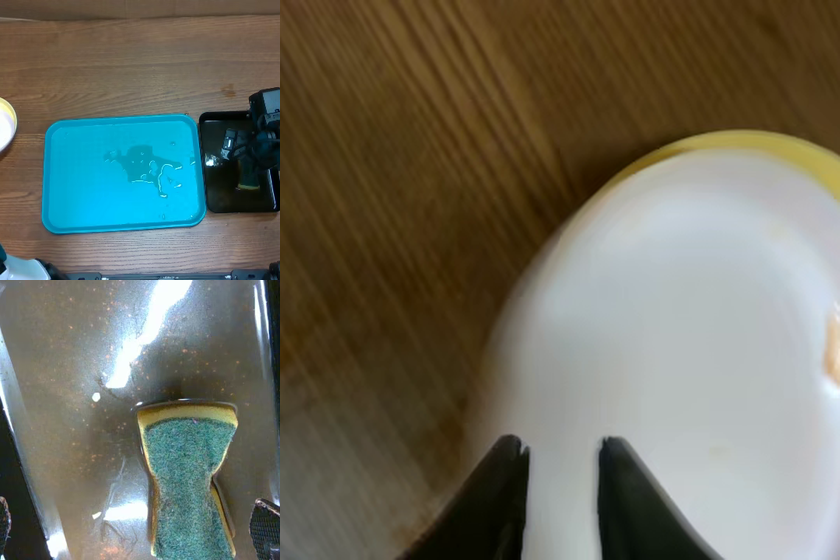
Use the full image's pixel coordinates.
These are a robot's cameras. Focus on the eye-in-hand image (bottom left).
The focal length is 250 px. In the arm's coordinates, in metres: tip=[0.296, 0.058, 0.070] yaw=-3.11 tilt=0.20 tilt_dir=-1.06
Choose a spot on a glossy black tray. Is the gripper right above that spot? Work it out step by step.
Glossy black tray: at (61, 397)
Spot straight below the gripper: (139, 445)
Error right in the image ≈ -0.052 m
Error up in the image ≈ 0.031 m
Image right, in the arm's axes = (cos(yaw), sin(yaw)) = (cos(-3.11), sin(-3.11)) = (-1.000, -0.032)
Image up, in the arm's axes = (-sin(yaw), cos(yaw)) = (0.032, -1.000)
Move = error right · image right + error up · image up = -0.052 · (-1.000, -0.032) + 0.031 · (0.032, -1.000) = (0.053, -0.029) m
New position = tip + move = (0.296, 0.058) + (0.053, -0.029) = (0.349, 0.029) m
Distance to move = √(0.053² + (-0.029)²) = 0.060 m
Lined up (within 0.02 m)? 0.060 ≥ 0.02, so no
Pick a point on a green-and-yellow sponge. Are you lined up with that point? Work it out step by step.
Green-and-yellow sponge: at (187, 474)
Spot straight below the gripper: (139, 445)
Error right in the image ≈ 0.030 m
Error up in the image ≈ -0.010 m
Image right, in the arm's axes = (cos(yaw), sin(yaw)) = (cos(-3.11), sin(-3.11)) = (-1.000, -0.032)
Image up, in the arm's axes = (-sin(yaw), cos(yaw)) = (0.032, -1.000)
Move = error right · image right + error up · image up = 0.030 · (-1.000, -0.032) + (-0.010) · (0.032, -1.000) = (-0.030, 0.009) m
New position = tip + move = (0.296, 0.058) + (-0.030, 0.009) = (0.266, 0.067) m
Distance to move = √((-0.030)² + 0.009²) = 0.031 m
Lined up (within 0.02 m)? 0.031 ≥ 0.02, so no
